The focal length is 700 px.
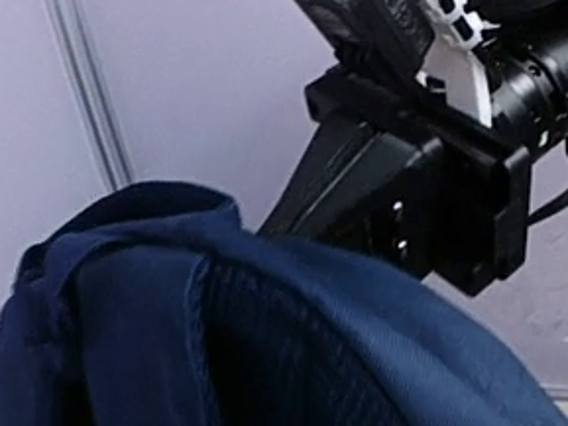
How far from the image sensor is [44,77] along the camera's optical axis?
30.98 inches

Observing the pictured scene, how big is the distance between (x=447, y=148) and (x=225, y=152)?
1.926ft

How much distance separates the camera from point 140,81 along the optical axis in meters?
0.83

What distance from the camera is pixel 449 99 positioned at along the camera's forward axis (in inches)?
10.15

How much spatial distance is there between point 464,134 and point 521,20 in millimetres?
74

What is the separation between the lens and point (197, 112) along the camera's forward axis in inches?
32.08

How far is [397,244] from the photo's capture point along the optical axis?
261 mm

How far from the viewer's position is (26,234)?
29.91 inches

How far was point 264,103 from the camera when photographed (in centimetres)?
77.1

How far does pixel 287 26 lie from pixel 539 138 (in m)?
0.48

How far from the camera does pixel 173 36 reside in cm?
77.9

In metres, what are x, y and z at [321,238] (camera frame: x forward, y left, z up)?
(0.247, -0.013, -0.009)

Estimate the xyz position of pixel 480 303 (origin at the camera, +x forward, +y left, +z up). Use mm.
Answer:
(769, -225, -101)

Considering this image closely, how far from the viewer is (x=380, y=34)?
0.722 ft

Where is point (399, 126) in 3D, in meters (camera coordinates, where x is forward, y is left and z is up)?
(0.257, -0.043, 0.033)
